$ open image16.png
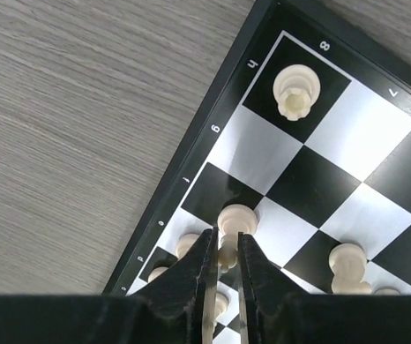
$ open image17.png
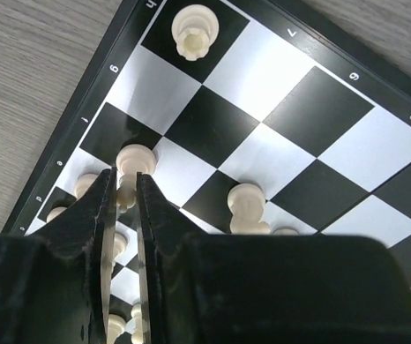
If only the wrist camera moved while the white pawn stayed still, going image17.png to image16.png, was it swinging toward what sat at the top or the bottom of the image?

the top

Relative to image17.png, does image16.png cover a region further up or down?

up

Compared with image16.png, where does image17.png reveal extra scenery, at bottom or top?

bottom

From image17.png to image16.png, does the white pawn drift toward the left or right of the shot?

right

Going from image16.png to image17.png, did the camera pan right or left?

right

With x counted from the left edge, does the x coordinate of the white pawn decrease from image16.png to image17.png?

yes

